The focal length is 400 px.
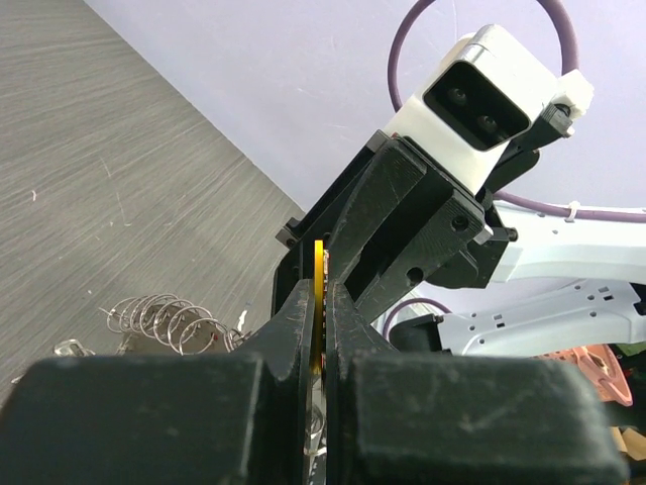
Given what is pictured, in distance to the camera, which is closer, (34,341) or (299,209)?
(34,341)

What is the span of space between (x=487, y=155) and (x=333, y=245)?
91 mm

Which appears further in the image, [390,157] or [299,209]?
[299,209]

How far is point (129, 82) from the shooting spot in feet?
1.877

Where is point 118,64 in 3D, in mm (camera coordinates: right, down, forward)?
(-302, -265, 577)

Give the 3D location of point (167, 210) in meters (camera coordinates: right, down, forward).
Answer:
(-0.193, -0.041, 0.487)

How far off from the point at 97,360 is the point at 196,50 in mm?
731

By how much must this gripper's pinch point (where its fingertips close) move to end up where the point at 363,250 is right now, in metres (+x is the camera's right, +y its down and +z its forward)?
(0.023, -0.014, 0.052)

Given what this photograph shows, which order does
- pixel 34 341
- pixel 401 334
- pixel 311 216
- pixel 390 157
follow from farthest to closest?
pixel 401 334
pixel 34 341
pixel 311 216
pixel 390 157

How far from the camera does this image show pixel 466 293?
31.11 inches

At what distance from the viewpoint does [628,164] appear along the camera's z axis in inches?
24.01

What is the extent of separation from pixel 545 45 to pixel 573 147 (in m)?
0.162

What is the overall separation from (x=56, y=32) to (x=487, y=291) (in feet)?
2.682

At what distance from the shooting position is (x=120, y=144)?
1.623 ft

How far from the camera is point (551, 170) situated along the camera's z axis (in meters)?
0.640

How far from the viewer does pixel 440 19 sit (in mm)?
560

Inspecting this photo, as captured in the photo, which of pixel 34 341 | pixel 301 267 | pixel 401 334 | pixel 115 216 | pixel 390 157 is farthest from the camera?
pixel 401 334

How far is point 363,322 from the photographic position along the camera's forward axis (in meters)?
0.100

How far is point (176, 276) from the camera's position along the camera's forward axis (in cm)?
44.3

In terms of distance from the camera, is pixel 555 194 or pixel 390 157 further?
pixel 555 194

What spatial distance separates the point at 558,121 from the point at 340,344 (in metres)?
0.147

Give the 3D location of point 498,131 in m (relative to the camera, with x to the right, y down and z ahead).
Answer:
(0.079, -0.051, 0.177)

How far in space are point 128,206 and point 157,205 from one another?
3.8 centimetres

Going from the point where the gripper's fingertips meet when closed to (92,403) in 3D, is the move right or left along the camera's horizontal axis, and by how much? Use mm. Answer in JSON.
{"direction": "left", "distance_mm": 17}

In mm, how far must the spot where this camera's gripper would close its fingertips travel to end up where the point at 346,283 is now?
51

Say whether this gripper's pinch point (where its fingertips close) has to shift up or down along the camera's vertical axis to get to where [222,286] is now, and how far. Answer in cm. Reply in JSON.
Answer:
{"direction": "down", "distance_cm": 3.4}

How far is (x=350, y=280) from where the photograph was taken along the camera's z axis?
0.199 metres
